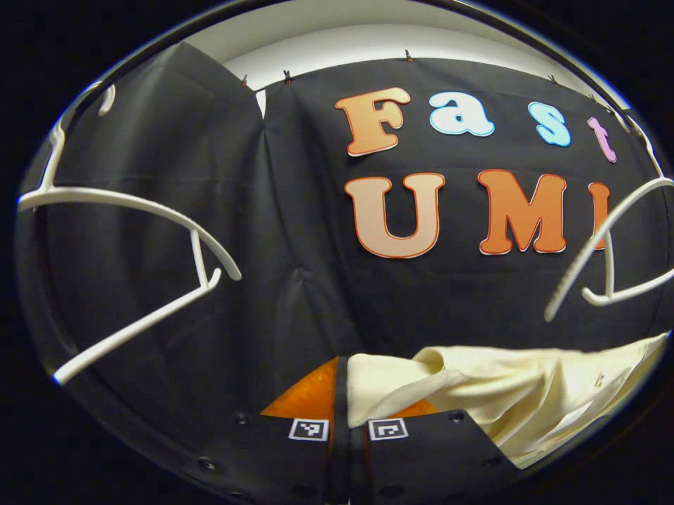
Range to the spot at pixel (472, 125)? Answer in m. Roughly is fine. 0.58
The spot at pixel (339, 177) or the spot at pixel (201, 166): which one is farther away from the camera? spot at pixel (339, 177)
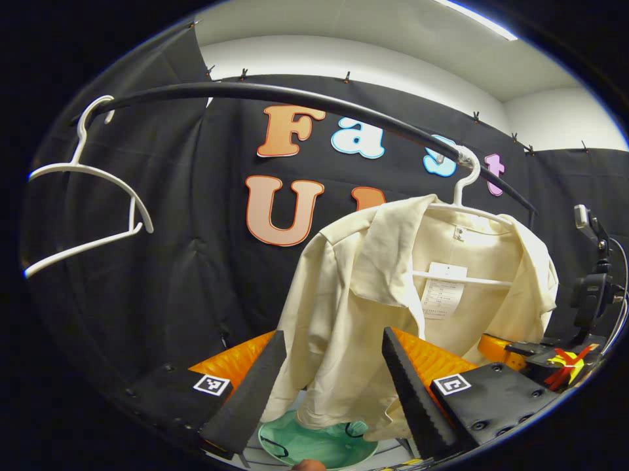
Range to the spot at pixel (218, 170)? Answer in m. Roughly is fine. 0.92
The spot at pixel (295, 316) or the spot at pixel (449, 286): which one is farther away from the camera? spot at pixel (295, 316)
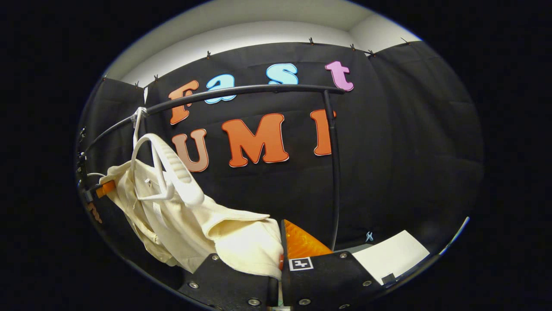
Range to the spot at pixel (327, 237)? Answer in m. Roughly is fine. 1.02
The spot at pixel (247, 184) or the spot at pixel (298, 247): which one is farther away from the camera? spot at pixel (247, 184)
